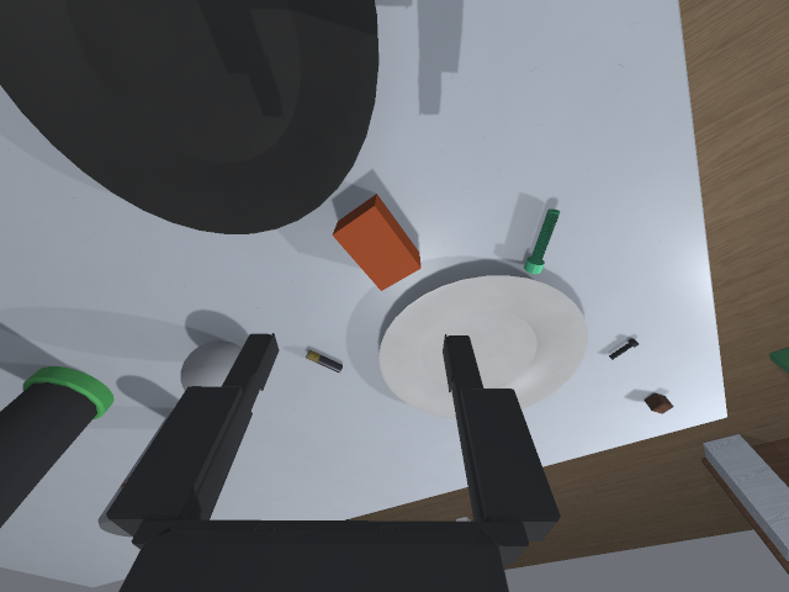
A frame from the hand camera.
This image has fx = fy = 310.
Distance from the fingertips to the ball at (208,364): 22.4 centimeters.
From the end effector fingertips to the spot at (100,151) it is 24.2 centimeters.
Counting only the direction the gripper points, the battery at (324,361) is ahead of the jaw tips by 12.8 centimeters.
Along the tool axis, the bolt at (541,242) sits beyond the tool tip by 12.5 centimeters.
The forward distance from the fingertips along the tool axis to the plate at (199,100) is 13.5 centimeters.
